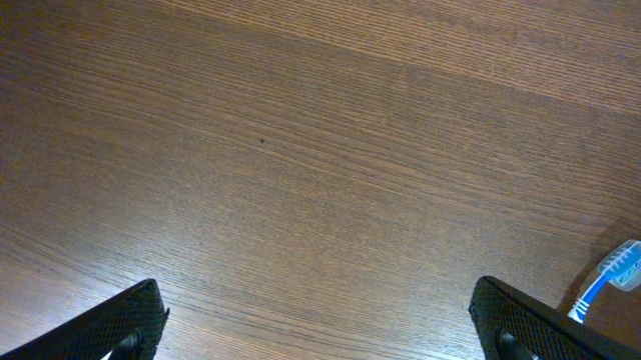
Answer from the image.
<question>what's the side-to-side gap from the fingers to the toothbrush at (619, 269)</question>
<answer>That's 23 cm to the right.</answer>
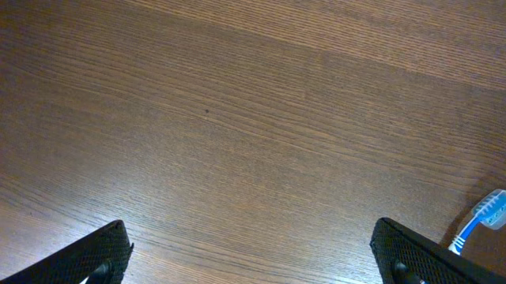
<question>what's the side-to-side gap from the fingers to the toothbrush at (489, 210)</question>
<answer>That's 23 cm to the right.</answer>
